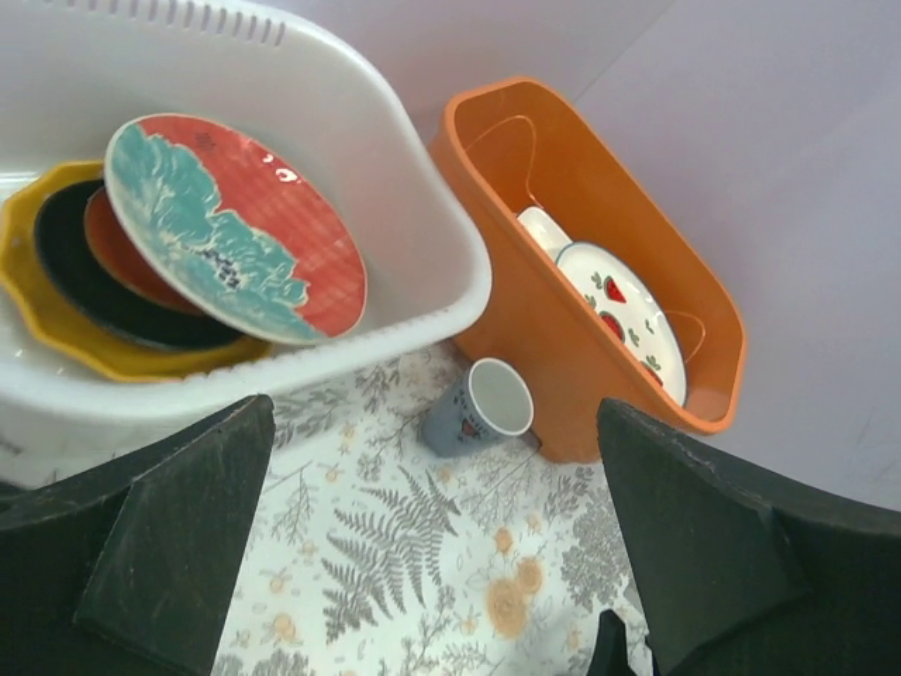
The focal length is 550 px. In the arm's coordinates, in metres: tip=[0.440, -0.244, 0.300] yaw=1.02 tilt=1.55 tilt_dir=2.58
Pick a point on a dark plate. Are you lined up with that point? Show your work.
Dark plate: at (102, 299)
Where the gripper would land if lowered vertically: (173, 605)
Gap right in the image ≈ -0.102 m
Gap up in the image ≈ 0.149 m
Image right, in the arm's axes = (cos(yaw), sin(yaw)) = (cos(1.02), sin(1.02)) = (0.523, 0.852)
Image up, in the arm's axes = (-sin(yaw), cos(yaw)) = (-0.852, 0.523)
Move = gap right × image right + gap up × image up = -0.102 × (0.523, 0.852) + 0.149 × (-0.852, 0.523) = (-0.180, -0.009) m
Goal = tip + move = (0.440, -0.244) + (-0.180, -0.009) = (0.260, -0.253) m
Distance to move = √((-0.180)² + (-0.009)²) = 0.180 m
Lined up (within 0.02 m)? 0.180 ≥ 0.02, so no
